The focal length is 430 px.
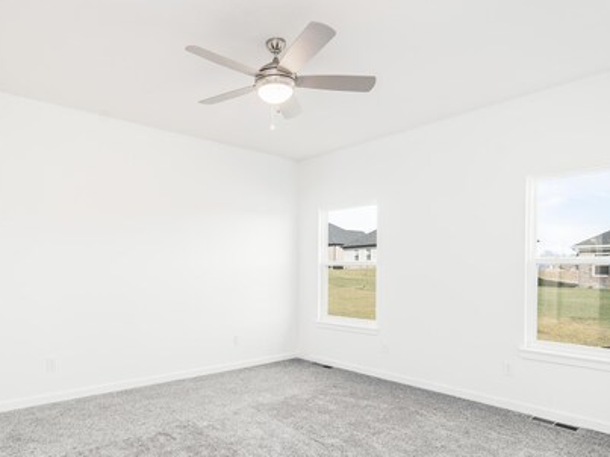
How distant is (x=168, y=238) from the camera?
4.52 m

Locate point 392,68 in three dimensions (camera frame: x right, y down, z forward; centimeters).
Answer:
(61, -116, 340)

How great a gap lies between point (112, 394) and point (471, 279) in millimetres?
3547

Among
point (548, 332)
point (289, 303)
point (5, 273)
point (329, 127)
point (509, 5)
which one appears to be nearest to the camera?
point (509, 5)

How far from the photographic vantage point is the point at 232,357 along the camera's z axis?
5.00 meters

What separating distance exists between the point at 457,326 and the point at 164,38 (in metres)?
3.54

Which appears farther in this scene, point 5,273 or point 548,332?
point 548,332

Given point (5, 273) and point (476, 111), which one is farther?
point (476, 111)

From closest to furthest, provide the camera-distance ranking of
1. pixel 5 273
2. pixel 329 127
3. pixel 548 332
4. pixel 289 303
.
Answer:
pixel 5 273 < pixel 548 332 < pixel 329 127 < pixel 289 303

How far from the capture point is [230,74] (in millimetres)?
3333

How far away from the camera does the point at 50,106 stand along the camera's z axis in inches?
145

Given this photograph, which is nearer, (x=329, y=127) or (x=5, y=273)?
(x=5, y=273)

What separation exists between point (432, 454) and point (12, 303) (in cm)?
345

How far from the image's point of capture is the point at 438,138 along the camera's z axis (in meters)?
4.62

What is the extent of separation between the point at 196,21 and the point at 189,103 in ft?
4.24

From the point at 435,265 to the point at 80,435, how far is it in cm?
353

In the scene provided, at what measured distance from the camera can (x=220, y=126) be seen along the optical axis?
450cm

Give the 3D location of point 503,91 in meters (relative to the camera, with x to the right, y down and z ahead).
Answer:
(1.59, -1.11, 3.94)

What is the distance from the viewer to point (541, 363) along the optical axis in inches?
150

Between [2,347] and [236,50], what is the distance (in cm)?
300

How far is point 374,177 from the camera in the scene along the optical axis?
515 cm

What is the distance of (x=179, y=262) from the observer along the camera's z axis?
15.1 feet

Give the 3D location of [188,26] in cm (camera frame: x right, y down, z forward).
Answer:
(-72, -122, 266)
